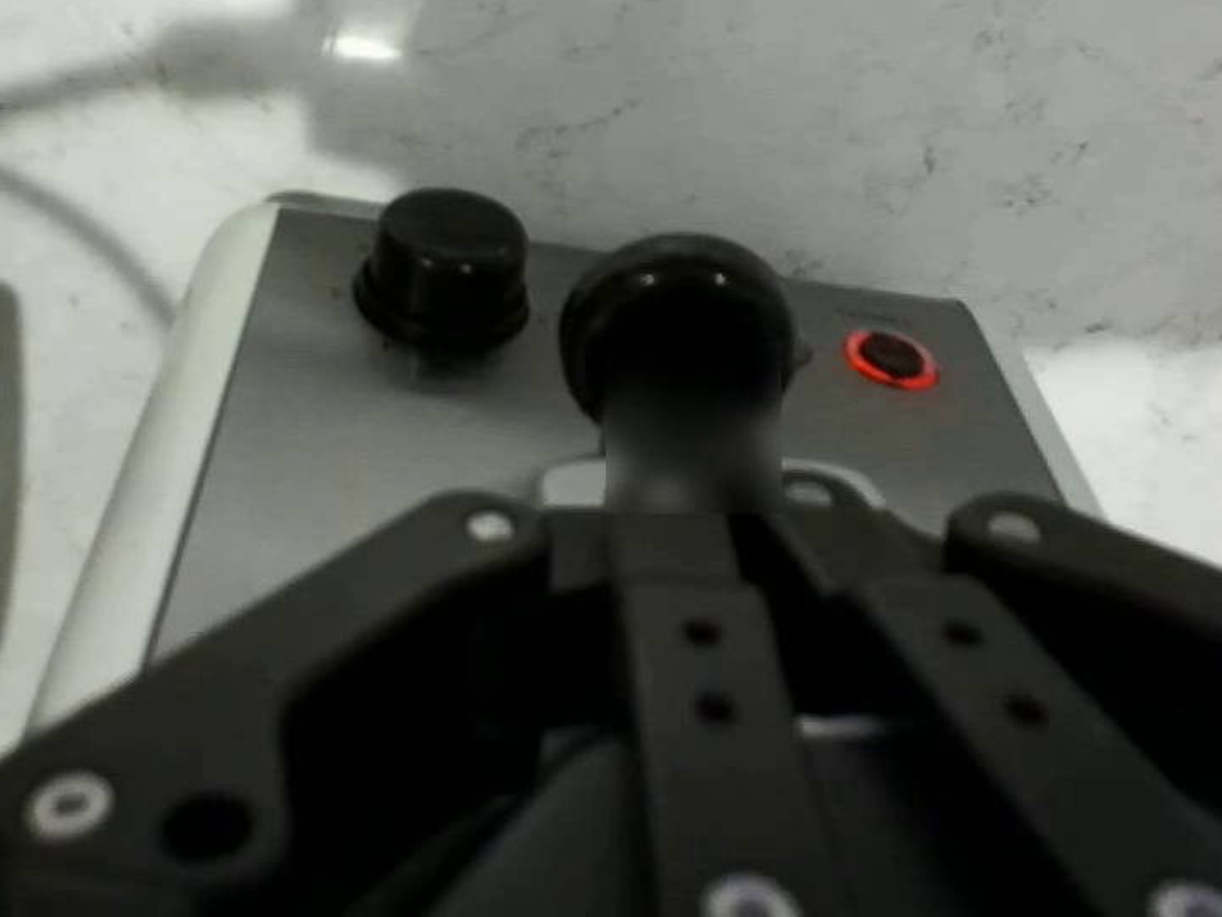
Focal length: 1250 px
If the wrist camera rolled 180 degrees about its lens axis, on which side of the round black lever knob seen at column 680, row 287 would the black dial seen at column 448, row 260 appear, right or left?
Right
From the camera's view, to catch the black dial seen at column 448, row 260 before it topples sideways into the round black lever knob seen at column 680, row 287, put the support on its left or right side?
Right
